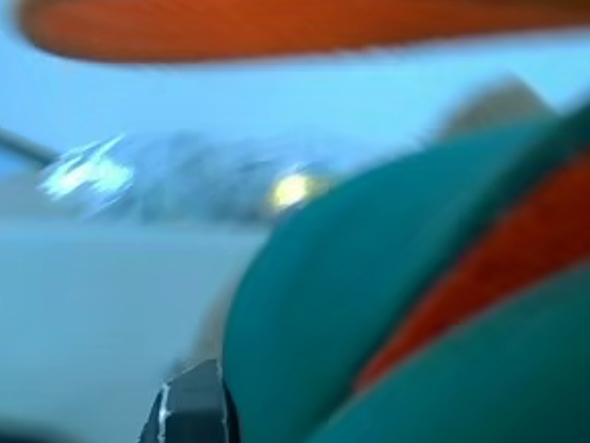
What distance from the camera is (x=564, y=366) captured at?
66mm

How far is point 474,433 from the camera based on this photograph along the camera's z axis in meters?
0.065

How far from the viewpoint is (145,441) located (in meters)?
0.072

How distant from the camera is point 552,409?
65 millimetres

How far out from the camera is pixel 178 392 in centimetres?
7.6

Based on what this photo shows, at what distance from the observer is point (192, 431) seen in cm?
7.2
